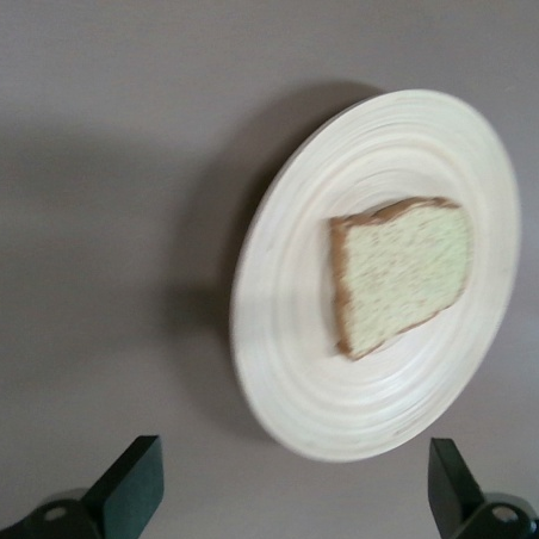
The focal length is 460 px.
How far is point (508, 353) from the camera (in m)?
0.608
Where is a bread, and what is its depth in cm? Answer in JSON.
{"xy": [401, 259], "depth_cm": 38.0}
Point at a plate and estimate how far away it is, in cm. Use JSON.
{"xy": [398, 146], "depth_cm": 35.1}
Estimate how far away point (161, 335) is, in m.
0.306
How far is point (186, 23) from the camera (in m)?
0.260
